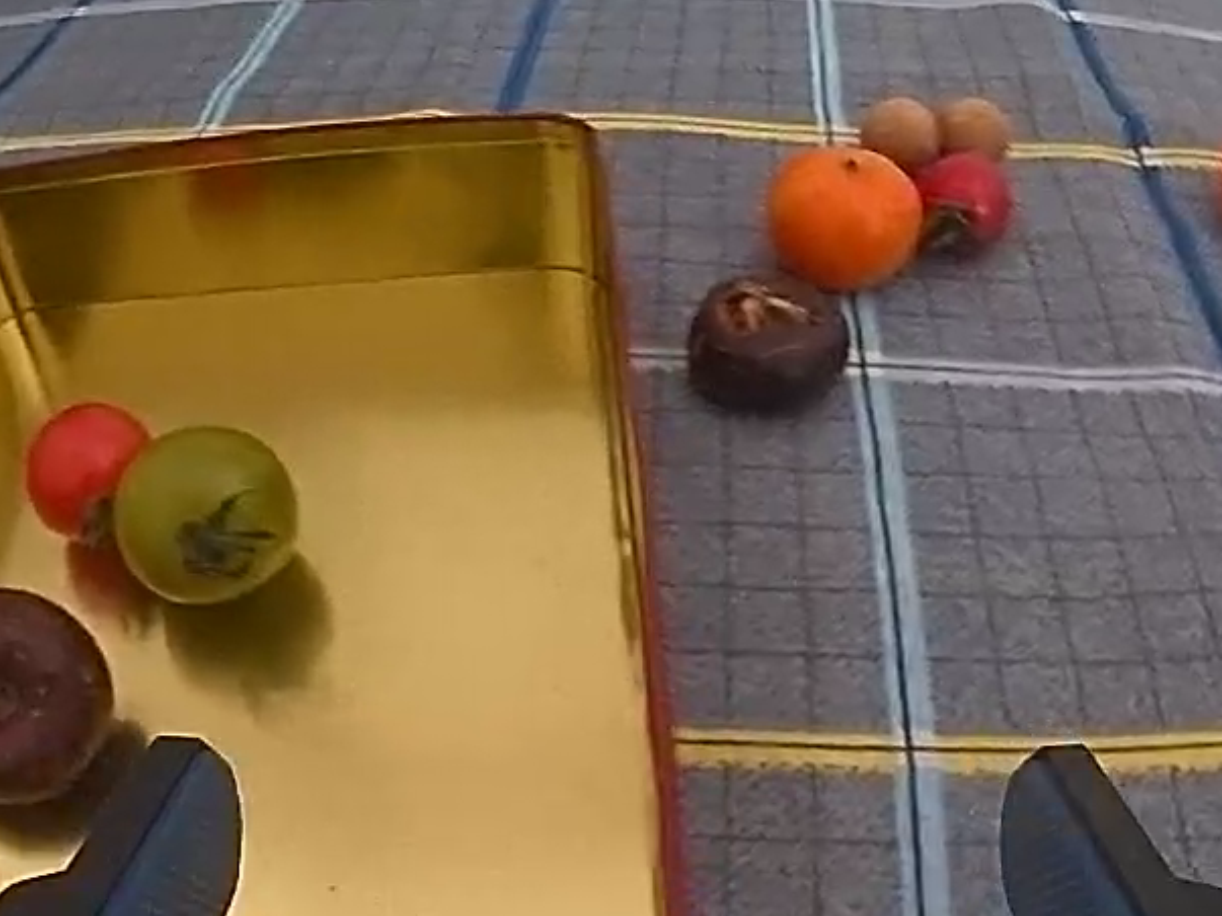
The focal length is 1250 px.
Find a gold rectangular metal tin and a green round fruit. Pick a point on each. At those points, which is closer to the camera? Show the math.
Gold rectangular metal tin: pixel (410, 878), depth ≈ 21.2 cm
Green round fruit: pixel (207, 513), depth ≈ 23.5 cm
Comparison: 21.2 < 23.5
Closer to the camera: gold rectangular metal tin
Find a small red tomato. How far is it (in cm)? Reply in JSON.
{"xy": [86, 467], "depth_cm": 25.1}
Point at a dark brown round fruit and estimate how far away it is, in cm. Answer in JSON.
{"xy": [9, 690], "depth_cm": 20.9}
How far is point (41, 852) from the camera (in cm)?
21.3
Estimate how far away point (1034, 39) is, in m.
0.429
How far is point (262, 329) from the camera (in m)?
0.320
